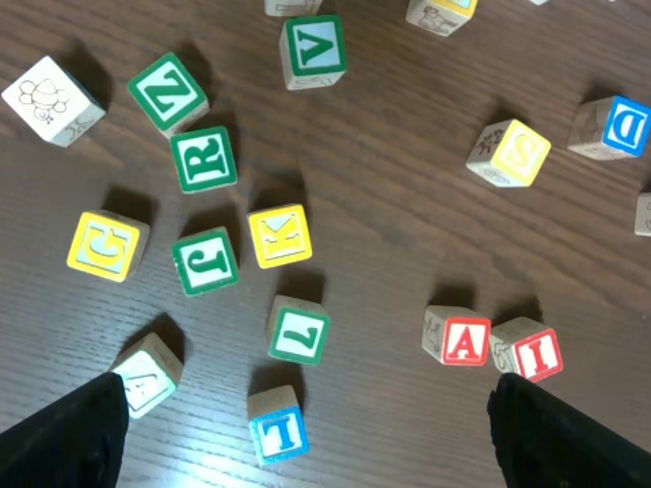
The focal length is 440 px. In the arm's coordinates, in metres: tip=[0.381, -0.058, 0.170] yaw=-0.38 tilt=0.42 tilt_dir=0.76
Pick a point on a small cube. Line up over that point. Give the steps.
Small cube: pixel (277, 424)
Going straight down, the gripper lands at: (250, 277)
Offset right in the image ≈ 0.013 m
Offset up in the image ≈ -0.079 m
Image right, in the arm's axes = (cos(yaw), sin(yaw)) = (cos(-0.38), sin(-0.38)) = (0.929, -0.371)
Image up, in the arm's axes = (-sin(yaw), cos(yaw)) = (0.371, 0.929)
Move = offset right × image right + offset up × image up = 0.013 × (0.929, -0.371) + (-0.079) × (0.371, 0.929) = (-0.017, -0.078) m
Target = tip + move = (0.381, -0.058) + (-0.017, -0.078) = (0.364, -0.136) m
Distance to move = √((-0.017)² + (-0.078)²) = 0.080 m
Already lined up (within 0.02 m)? 0.080 ≥ 0.02, so no
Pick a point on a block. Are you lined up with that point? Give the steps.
Block: pixel (48, 96)
Going straight down, the gripper lands at: (250, 277)
Offset right in the image ≈ -0.100 m
Offset up in the image ≈ 0.096 m
Image right, in the arm's axes = (cos(yaw), sin(yaw)) = (cos(-0.38), sin(-0.38)) = (0.929, -0.371)
Image up, in the arm's axes = (-sin(yaw), cos(yaw)) = (0.371, 0.929)
Move = offset right × image right + offset up × image up = -0.100 × (0.929, -0.371) + 0.096 × (0.371, 0.929) = (-0.057, 0.126) m
Target = tip + move = (0.381, -0.058) + (-0.057, 0.126) = (0.324, 0.068) m
Distance to move = √((-0.057)² + 0.126²) = 0.138 m
Lined up (within 0.02 m)? 0.138 ≥ 0.02, so no
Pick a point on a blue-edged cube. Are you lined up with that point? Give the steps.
Blue-edged cube: pixel (615, 121)
Going straight down, the gripper lands at: (250, 277)
Offset right in the image ≈ 0.215 m
Offset up in the image ≈ 0.096 m
Image right, in the arm's axes = (cos(yaw), sin(yaw)) = (cos(-0.38), sin(-0.38)) = (0.929, -0.371)
Image up, in the arm's axes = (-sin(yaw), cos(yaw)) = (0.371, 0.929)
Move = offset right × image right + offset up × image up = 0.215 × (0.929, -0.371) + 0.096 × (0.371, 0.929) = (0.235, 0.009) m
Target = tip + move = (0.381, -0.058) + (0.235, 0.009) = (0.616, -0.049) m
Distance to move = √(0.235² + 0.009²) = 0.235 m
Lined up (within 0.02 m)? 0.235 ≥ 0.02, so no
